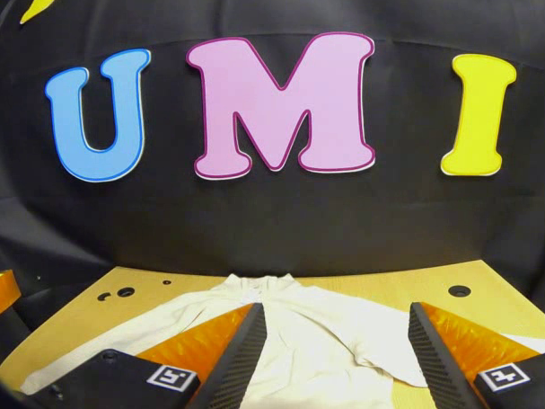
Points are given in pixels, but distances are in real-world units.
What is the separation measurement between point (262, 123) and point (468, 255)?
2.145 feet

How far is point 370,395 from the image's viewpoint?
0.323 meters

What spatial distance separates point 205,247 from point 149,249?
168 millimetres

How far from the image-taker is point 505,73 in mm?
417

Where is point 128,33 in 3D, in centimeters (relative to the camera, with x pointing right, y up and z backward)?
(-33.4, 39.1, -45.4)

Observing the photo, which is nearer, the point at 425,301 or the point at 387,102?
the point at 387,102

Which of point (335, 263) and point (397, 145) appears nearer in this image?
point (397, 145)

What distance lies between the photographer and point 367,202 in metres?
0.582

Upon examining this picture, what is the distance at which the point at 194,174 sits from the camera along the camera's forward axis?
580 millimetres

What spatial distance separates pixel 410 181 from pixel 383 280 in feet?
0.979

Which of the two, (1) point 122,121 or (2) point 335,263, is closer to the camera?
(1) point 122,121

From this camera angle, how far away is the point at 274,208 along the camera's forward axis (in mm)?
610

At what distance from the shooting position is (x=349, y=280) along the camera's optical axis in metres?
0.685

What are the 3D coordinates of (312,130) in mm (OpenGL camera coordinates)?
(72, 155, -514)

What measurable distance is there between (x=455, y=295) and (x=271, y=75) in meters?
0.664

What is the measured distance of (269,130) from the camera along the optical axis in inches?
20.41

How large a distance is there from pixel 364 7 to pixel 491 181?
1.728ft

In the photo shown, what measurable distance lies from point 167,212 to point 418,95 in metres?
0.613

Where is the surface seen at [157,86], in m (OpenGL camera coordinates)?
(-0.242, 0.254, -0.499)

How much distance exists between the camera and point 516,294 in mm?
462

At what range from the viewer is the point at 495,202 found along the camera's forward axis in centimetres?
54.9
